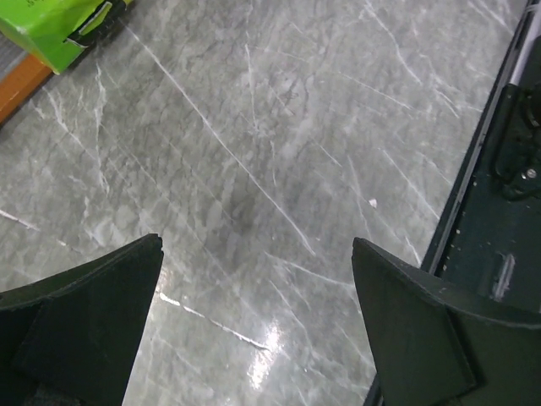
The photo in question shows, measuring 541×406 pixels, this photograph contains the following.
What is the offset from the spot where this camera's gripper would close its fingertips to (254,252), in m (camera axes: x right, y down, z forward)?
(-0.008, 0.027, 0.162)

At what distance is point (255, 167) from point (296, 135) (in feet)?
0.175

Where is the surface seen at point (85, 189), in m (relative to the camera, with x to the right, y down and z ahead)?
(-0.165, -0.014, 0.296)

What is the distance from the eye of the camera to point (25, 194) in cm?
28.7

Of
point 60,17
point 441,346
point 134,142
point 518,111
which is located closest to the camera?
point 441,346

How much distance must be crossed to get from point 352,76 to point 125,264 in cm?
32.1

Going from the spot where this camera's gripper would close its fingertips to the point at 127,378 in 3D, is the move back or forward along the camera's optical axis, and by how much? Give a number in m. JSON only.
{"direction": "back", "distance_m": 0.033}

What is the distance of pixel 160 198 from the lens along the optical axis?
1.000 ft

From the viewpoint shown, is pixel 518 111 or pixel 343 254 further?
pixel 518 111

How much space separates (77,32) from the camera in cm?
25.8

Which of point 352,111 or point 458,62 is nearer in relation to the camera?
point 352,111

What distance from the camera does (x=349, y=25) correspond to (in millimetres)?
363

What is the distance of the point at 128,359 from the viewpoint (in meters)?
0.117

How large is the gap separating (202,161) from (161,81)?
0.293ft

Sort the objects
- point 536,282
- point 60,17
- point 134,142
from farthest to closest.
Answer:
point 536,282 > point 134,142 > point 60,17

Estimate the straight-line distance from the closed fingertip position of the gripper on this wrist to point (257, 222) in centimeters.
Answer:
16.6

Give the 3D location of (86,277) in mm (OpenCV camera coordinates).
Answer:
(-52, 20, 93)

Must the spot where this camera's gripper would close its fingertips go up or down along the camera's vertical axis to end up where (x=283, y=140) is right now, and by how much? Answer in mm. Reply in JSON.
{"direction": "up", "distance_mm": 82}

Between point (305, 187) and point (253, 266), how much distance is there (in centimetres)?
9.3

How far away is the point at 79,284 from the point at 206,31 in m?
0.318

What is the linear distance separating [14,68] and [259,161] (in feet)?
0.773

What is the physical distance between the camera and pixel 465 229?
1.137 ft

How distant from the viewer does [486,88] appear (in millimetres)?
380

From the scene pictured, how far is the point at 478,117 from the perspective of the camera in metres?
0.372

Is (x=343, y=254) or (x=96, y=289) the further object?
(x=343, y=254)

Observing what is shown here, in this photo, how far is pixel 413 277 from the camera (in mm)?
96

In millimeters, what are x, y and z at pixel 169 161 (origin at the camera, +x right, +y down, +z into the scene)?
(-94, -41, 311)
